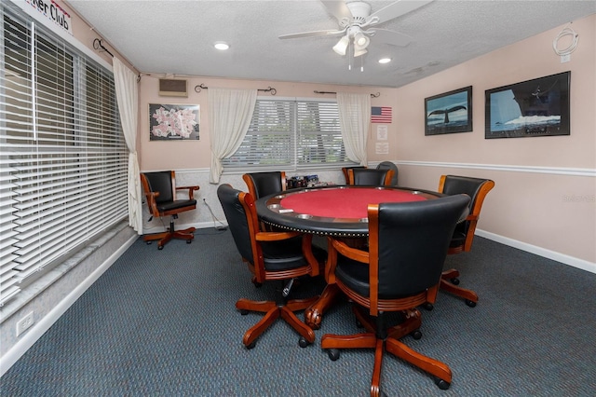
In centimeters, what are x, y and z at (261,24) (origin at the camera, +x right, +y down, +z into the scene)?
(-35, -167, 264)

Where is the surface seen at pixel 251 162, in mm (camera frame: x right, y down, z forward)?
(-783, -609, 4660)

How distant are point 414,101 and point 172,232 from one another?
4536 mm

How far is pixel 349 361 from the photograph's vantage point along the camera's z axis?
1576mm

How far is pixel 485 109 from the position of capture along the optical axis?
11.7 feet

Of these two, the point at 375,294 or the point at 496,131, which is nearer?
the point at 375,294

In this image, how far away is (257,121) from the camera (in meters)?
4.60

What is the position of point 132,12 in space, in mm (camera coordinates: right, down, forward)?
(-1439, -1618, 2389)

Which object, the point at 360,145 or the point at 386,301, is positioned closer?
the point at 386,301

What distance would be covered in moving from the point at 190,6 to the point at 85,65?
1.22 m

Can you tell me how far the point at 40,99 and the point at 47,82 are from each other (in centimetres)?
20

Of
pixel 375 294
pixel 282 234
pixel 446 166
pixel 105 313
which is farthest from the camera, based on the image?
pixel 446 166

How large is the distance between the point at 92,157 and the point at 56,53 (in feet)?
2.97

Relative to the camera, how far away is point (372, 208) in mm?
1142

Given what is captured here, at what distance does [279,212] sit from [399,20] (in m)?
2.19

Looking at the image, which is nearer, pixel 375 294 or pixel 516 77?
pixel 375 294

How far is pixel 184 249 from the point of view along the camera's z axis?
3.52 metres

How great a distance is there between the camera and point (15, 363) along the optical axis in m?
1.58

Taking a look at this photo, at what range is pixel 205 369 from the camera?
1538 mm

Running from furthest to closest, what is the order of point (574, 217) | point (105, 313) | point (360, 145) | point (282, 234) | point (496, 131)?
point (360, 145) → point (496, 131) → point (574, 217) → point (105, 313) → point (282, 234)

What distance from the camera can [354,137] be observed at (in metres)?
5.04

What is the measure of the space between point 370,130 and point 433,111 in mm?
1146

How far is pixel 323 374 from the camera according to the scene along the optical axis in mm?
1491
